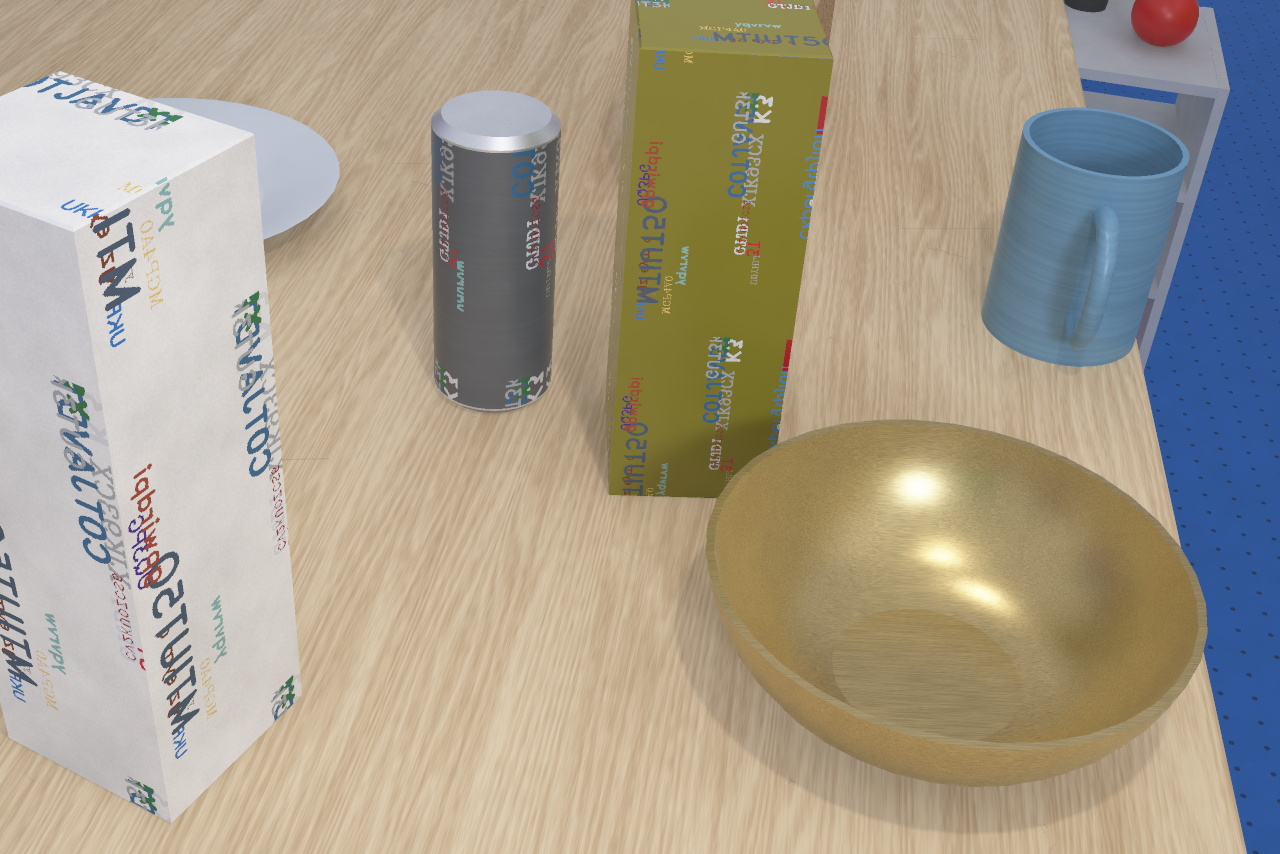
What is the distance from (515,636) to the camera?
57.7 centimetres

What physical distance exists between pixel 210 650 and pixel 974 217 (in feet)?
1.784

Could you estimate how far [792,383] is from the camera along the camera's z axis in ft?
2.387

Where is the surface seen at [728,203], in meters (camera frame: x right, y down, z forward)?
(0.033, -0.082, 0.571)

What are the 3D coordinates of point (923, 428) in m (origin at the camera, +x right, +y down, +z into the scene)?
(0.111, 0.001, 0.607)

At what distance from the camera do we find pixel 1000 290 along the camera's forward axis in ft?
2.500

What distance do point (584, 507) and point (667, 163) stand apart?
15.6 cm

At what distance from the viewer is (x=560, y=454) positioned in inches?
26.40

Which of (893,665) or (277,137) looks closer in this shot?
(893,665)

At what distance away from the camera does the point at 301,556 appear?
0.605 metres

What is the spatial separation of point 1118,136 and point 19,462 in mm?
545

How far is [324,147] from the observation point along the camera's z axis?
85.4cm

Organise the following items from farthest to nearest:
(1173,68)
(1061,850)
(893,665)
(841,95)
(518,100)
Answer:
(1173,68) > (841,95) > (518,100) > (893,665) > (1061,850)

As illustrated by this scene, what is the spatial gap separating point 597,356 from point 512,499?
0.383 ft

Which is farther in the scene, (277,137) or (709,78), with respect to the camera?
(277,137)

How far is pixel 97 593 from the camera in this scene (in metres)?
0.448

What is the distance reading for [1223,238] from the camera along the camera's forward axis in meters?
2.876
